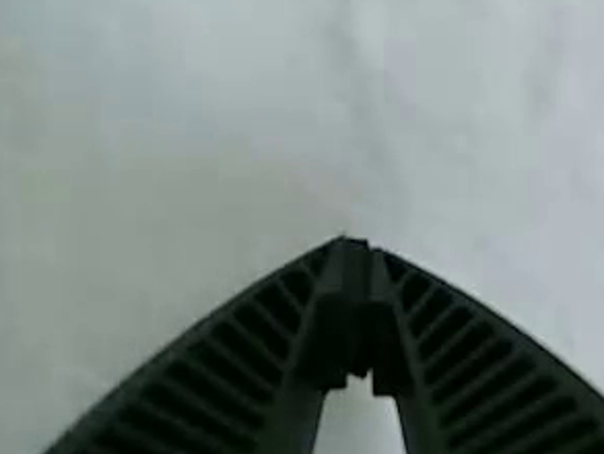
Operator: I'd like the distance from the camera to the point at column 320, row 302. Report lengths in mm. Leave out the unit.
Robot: 117
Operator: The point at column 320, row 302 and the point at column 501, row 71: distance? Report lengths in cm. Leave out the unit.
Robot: 4.3
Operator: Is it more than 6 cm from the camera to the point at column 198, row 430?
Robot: Yes
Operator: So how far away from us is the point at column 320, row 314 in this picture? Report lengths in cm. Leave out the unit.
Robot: 11.7
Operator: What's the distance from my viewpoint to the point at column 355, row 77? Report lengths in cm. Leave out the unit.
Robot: 13.5
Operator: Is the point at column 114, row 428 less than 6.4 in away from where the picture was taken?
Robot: Yes
